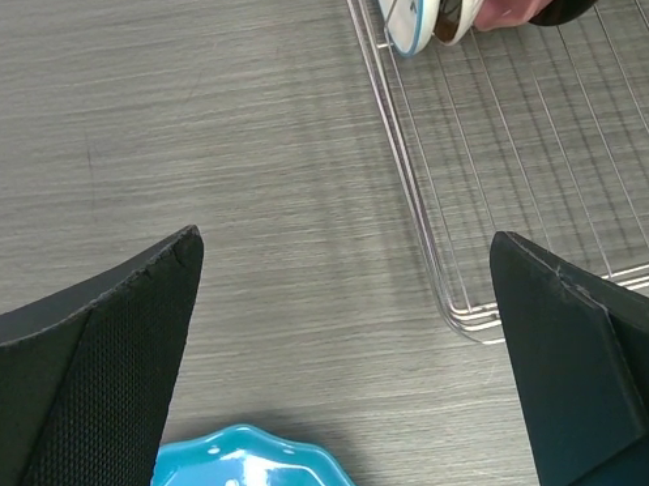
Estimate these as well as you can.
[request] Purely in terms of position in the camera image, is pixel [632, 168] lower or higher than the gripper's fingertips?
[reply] higher
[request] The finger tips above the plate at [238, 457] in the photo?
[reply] yes
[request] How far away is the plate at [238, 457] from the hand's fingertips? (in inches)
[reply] around 8.8 inches
